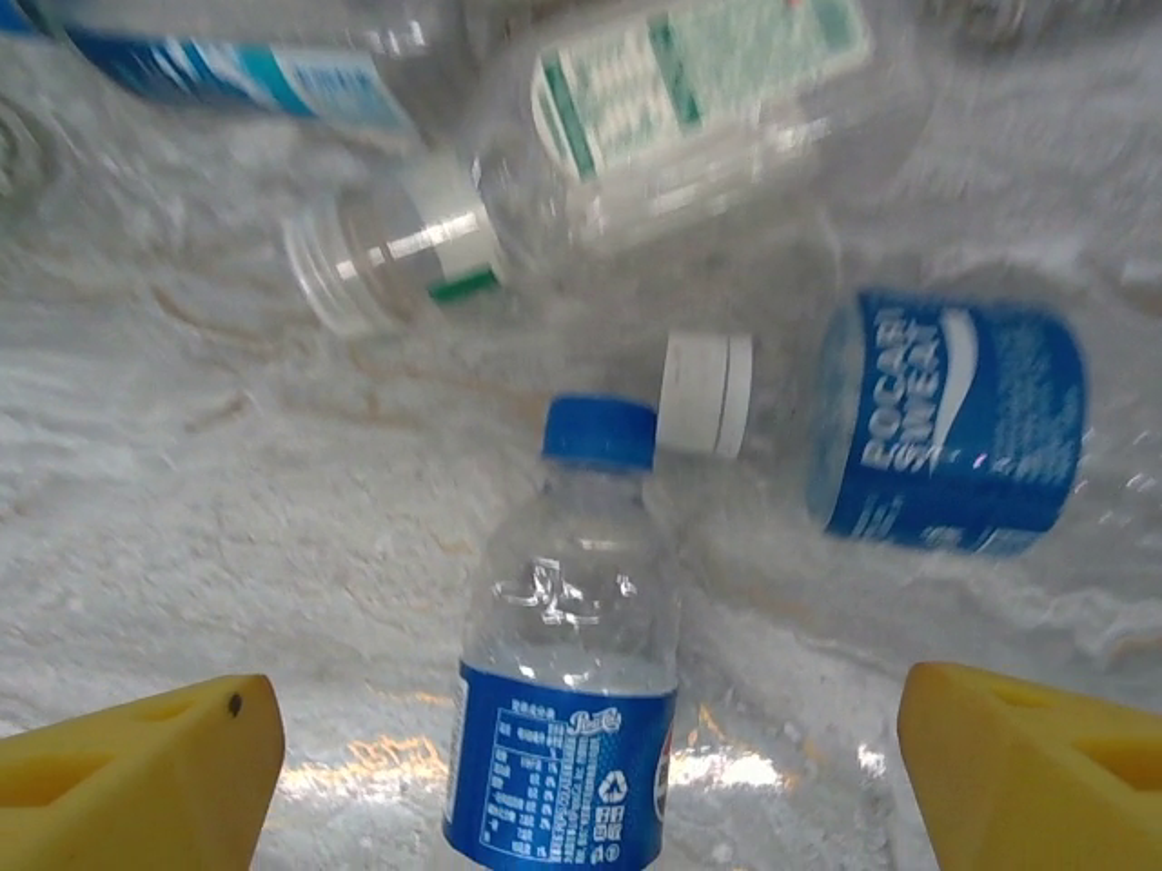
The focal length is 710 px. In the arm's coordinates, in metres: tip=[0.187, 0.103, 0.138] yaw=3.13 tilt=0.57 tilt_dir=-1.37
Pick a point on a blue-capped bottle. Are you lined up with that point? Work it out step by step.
Blue-capped bottle: at (565, 690)
Going straight down, the gripper lands at: (632, 620)
Gap right in the image ~ -0.015 m
Gap up in the image ~ -0.014 m
Image right, in the arm's axes = (cos(yaw), sin(yaw)) = (cos(3.13), sin(3.13)) = (-1.000, 0.012)
Image up, in the arm's axes = (-sin(yaw), cos(yaw)) = (-0.012, -1.000)
Move = gap right * image right + gap up * image up = -0.015 * (-1.000, 0.012) + (-0.014) * (-0.012, -1.000) = (0.015, 0.014) m
Goal = tip + move = (0.187, 0.103) + (0.015, 0.014) = (0.202, 0.117) m
Length of the move = sqrt(0.015**2 + 0.014**2) = 0.021 m
Lined up (within 0.02 m)? 0.021 >= 0.02, so no
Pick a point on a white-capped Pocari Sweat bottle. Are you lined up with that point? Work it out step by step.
White-capped Pocari Sweat bottle: at (945, 427)
Going straight down, the gripper lands at: (632, 620)
Gap right in the image ~ 0.068 m
Gap up in the image ~ 0.043 m
Image right, in the arm's axes = (cos(yaw), sin(yaw)) = (cos(3.13), sin(3.13)) = (-1.000, 0.012)
Image up, in the arm's axes = (-sin(yaw), cos(yaw)) = (-0.012, -1.000)
Move = gap right * image right + gap up * image up = 0.068 * (-1.000, 0.012) + 0.043 * (-0.012, -1.000) = (-0.069, -0.042) m
Goal = tip + move = (0.187, 0.103) + (-0.069, -0.042) = (0.118, 0.061) m
Length of the move = sqrt((-0.069)**2 + (-0.042)**2) = 0.081 m
Lined up (within 0.02 m)? 0.081 >= 0.02, so no
